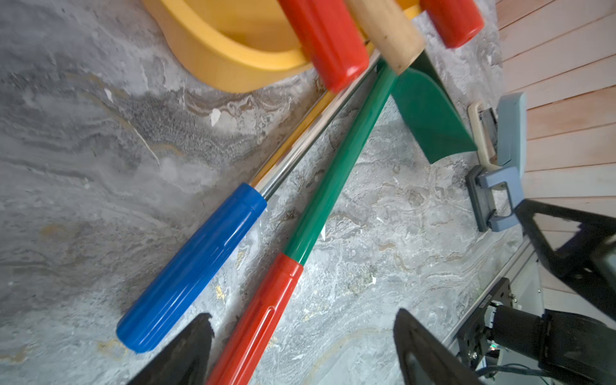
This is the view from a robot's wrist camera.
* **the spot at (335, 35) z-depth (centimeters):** 10.3
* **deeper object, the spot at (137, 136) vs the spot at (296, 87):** spot at (296, 87)
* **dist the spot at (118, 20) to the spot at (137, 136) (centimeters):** 6.9
